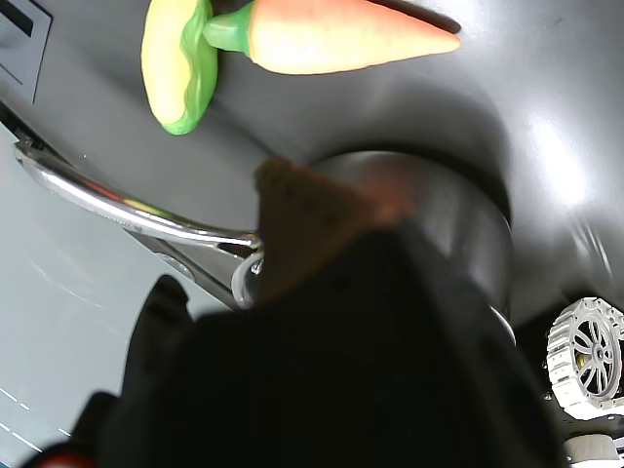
Report the depth value at the corn at x=177, y=63. around 23.0 cm
From where this photo was taken, how far away is the surface at x=104, y=94? around 33.7 cm
In terms of distance from the camera, by what margin does the surface at x=216, y=172 exceed the surface at x=222, y=26? around 16.1 cm
